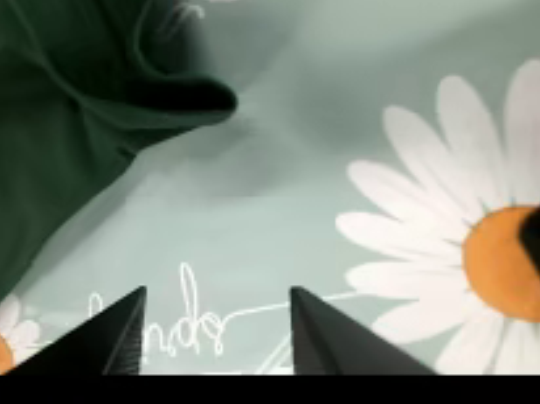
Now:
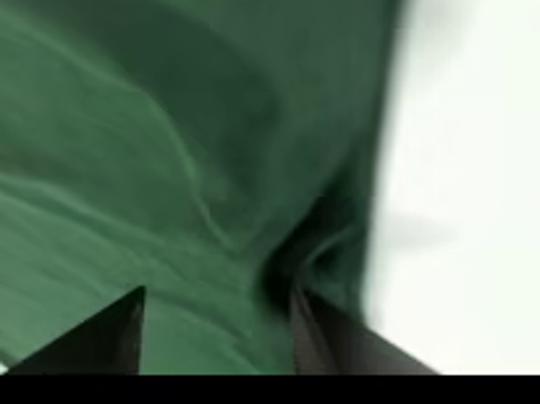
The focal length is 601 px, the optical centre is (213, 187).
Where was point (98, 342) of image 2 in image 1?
on the gripper
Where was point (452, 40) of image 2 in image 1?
out of view
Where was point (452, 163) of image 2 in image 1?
out of view
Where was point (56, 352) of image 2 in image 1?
on the gripper
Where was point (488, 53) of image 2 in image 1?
out of view
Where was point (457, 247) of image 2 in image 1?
out of view
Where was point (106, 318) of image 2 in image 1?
on the gripper
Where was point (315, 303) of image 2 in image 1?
on the gripper
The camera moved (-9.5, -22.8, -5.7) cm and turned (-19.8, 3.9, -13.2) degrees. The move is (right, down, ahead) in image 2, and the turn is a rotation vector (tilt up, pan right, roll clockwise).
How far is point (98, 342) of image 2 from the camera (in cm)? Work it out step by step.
Same point in image 1: it moves with the camera, so can't triangulate
Depth by eye ≈ 14.8 cm
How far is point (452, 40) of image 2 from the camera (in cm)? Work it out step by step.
Same point in image 1: out of view, so can't triangulate
Depth by eye ≈ 17.4 cm
